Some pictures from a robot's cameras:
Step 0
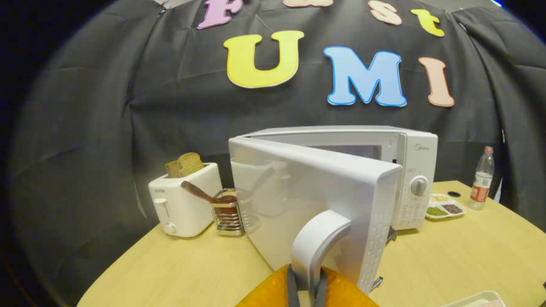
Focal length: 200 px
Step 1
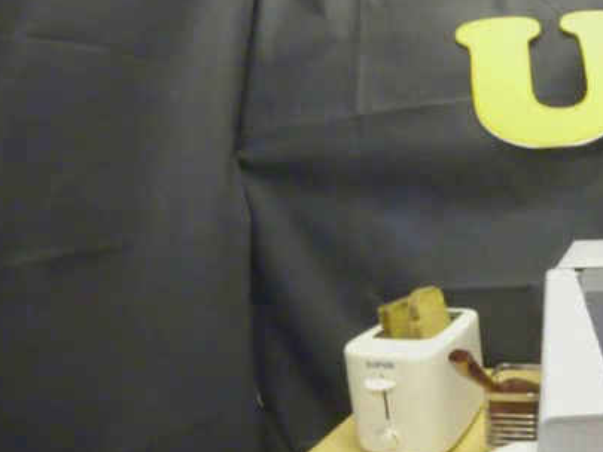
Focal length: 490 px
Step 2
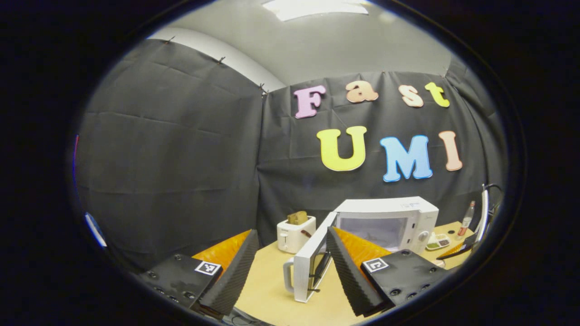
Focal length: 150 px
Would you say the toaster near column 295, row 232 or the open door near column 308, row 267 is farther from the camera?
The toaster is more distant.
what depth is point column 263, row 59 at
The camera is 207.9 centimeters from point column 263, row 59.
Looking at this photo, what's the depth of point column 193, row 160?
Roughly 72.2 centimeters from the viewpoint.
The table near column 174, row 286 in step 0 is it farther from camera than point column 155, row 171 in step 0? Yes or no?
No
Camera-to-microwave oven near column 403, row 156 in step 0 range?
About 34.5 centimeters from the camera.
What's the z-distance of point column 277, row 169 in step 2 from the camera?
Roughly 110.2 centimeters.
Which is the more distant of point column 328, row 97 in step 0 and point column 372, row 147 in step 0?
Point column 328, row 97 in step 0 is deeper.
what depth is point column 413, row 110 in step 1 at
About 92.2 centimeters from the camera.
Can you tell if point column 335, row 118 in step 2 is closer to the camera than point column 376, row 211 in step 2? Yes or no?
No
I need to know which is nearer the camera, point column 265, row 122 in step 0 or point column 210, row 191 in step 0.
Looks like point column 210, row 191 in step 0.
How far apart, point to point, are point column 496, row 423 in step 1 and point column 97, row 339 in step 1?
63.1 centimeters or so.
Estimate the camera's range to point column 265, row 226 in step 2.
Roughly 109.3 centimeters.
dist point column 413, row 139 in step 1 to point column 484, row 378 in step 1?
Straight line: 58.5 centimeters.
